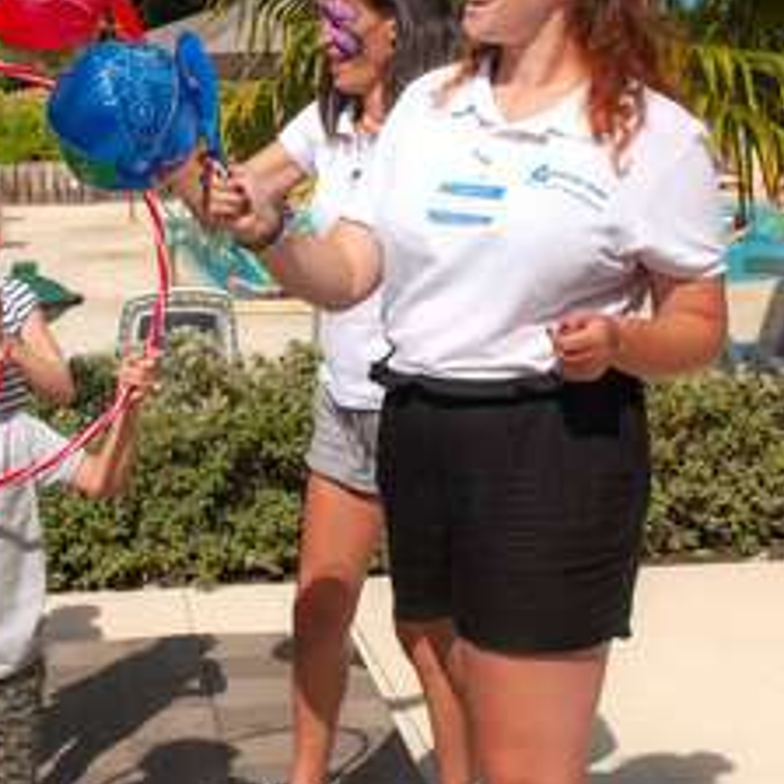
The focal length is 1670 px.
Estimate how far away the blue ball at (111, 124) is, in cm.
247.9
